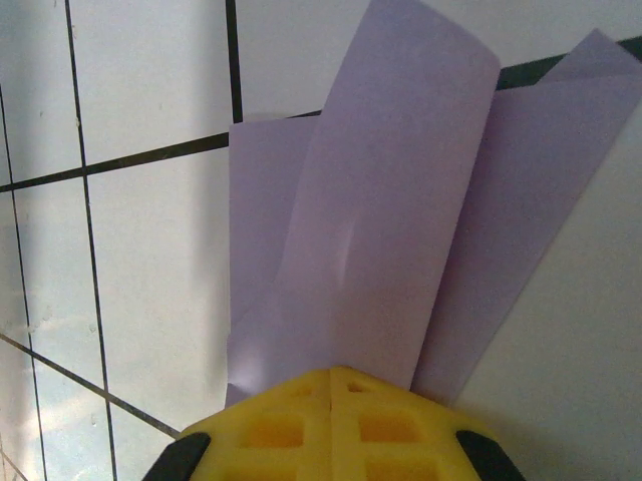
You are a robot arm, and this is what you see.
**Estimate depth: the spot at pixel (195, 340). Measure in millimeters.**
130 millimeters, roughly.

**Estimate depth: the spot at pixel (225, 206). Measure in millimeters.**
113 millimeters, roughly.

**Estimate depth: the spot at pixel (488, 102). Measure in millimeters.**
65 millimeters, roughly.

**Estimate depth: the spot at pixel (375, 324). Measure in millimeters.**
84 millimeters, roughly.

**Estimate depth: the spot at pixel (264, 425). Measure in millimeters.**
71 millimeters, roughly.

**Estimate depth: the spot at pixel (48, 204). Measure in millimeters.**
197 millimeters, roughly.

